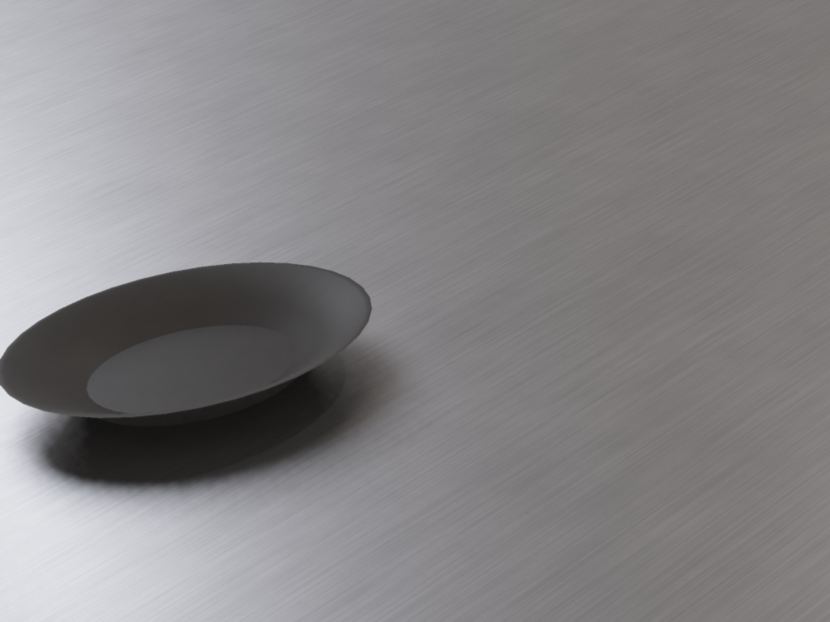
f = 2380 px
**Question:** what depth is the plate at x=185, y=342 at
Roughly is fine. Don't use digits.
**Answer:** Forty-one inches

**Question:** Measure the straight-line distance from the point at x=268, y=351 to the plate at x=185, y=342. Roughly is fine. Don't use digits.
**Answer:** Two inches

**Question:** Along the viewing direction, how far away is the point at x=86, y=398? Roughly is fine. Don't use digits.
**Answer:** Forty inches

**Question:** How far does the point at x=329, y=299 lie from the point of view of this shot? Roughly is fine. Don't use digits.
**Answer:** Forty-one inches

**Question:** What distance separates the point at x=196, y=304 from the camera? Roughly is fine. Don't use digits.
**Answer:** Forty-two inches

**Question:** the depth at the point at x=268, y=351? Roughly is fine. Don't use digits.
**Answer:** Forty inches

**Question:** Can you tell how far the point at x=70, y=383 is from the camera? Roughly is fine. Don't use digits.
**Answer:** Forty inches

**Question:** the depth at the point at x=488, y=98? Roughly is fine. Don't use digits.
**Answer:** Fifty-two inches

